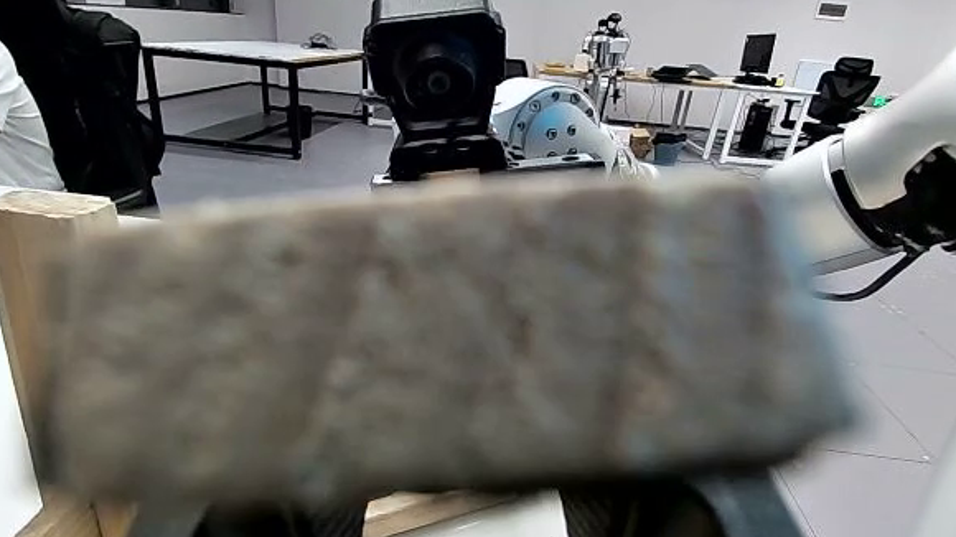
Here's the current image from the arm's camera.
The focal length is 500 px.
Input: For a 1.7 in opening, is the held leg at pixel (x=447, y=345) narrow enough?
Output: yes
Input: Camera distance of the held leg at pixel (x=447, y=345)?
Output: 2.0 in
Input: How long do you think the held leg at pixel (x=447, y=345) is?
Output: 3.4 in
